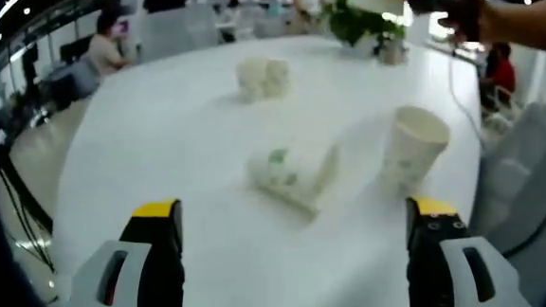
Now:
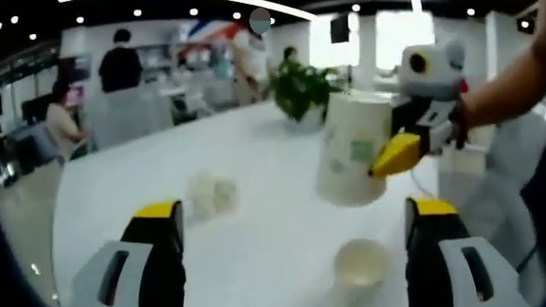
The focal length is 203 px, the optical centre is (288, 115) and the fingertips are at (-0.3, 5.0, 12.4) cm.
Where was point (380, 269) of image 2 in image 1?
[440, 133]
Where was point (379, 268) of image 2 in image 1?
[439, 132]
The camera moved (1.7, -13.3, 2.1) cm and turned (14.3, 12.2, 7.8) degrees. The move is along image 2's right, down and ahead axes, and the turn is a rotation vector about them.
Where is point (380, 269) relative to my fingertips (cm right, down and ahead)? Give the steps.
Match in image 1: (440, 133)
Lens distortion: too large to triangulate
Estimated depth ≈ 16.5 cm
Right of the camera ≈ 10.6 cm
Down from the camera ≈ 17.7 cm
Offset = (right, down, depth) - fingertips = (10.6, 17.7, 16.5) - (-0.3, 5.0, 12.4) = (10.9, 12.7, 4.1) cm
Between the fingers? no
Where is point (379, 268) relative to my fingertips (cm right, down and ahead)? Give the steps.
Match in image 1: (439, 132)
Lens distortion: too large to triangulate
Estimated depth ≈ 16.7 cm
Right of the camera ≈ 10.5 cm
Down from the camera ≈ 17.7 cm
Offset = (right, down, depth) - fingertips = (10.5, 17.7, 16.7) - (-0.3, 5.0, 12.4) = (10.8, 12.7, 4.3) cm
Between the fingers? no
